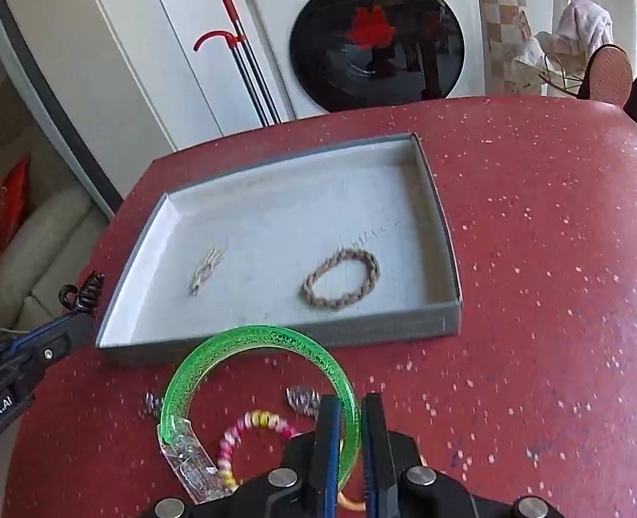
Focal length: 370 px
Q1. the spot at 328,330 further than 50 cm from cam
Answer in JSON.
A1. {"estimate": false}

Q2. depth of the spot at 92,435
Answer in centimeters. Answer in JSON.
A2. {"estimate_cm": 25}

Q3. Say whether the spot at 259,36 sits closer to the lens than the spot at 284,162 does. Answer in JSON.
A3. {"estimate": false}

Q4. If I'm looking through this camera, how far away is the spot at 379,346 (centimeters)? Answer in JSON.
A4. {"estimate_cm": 24}

